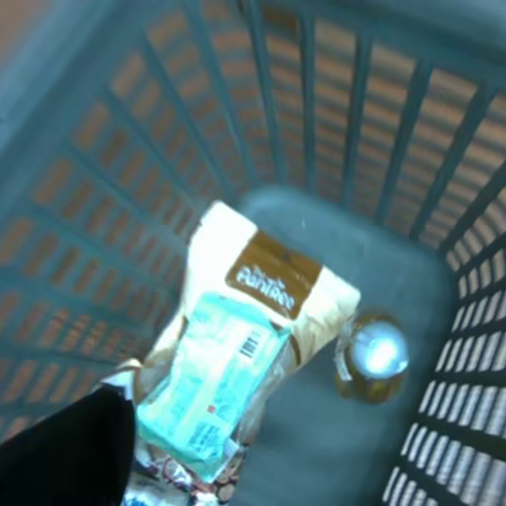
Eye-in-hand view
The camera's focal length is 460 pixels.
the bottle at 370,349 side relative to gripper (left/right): Right
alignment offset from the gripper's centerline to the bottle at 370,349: 3 centimeters to the right, 8 centimeters down
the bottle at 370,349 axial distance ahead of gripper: 12 centimeters
